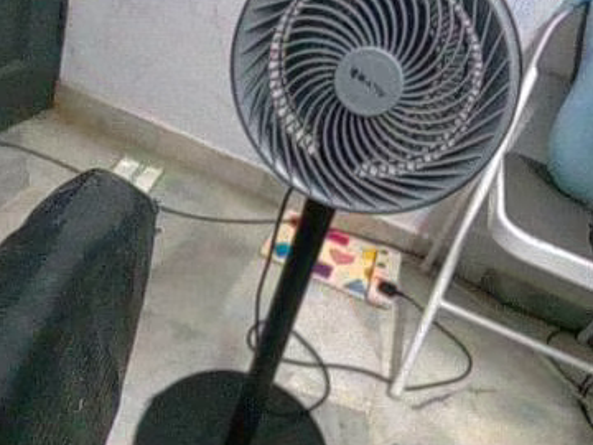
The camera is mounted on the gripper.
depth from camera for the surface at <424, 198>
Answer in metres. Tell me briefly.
Estimated at 0.613 metres.
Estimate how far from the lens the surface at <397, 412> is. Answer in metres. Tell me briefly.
Its depth is about 1.151 metres.
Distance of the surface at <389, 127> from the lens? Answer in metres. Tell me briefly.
Maybe 0.602 metres.
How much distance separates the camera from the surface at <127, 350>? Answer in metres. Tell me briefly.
The surface at <127, 350> sits about 0.093 metres away.
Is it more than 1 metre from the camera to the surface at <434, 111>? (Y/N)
N
